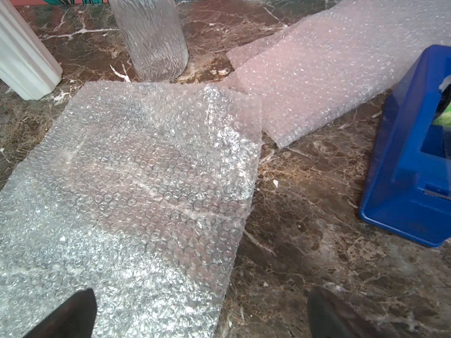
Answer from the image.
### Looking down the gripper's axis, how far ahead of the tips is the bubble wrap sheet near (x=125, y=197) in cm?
About 15.4 cm

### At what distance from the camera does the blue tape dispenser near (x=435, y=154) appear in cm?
About 18.1 cm

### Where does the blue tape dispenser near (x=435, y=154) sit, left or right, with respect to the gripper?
Right

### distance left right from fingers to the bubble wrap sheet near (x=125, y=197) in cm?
8.5 cm left

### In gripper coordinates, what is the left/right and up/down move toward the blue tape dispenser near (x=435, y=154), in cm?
19.6 cm right; 2.4 cm up

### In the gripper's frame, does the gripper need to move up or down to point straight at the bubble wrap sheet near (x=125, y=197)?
Down

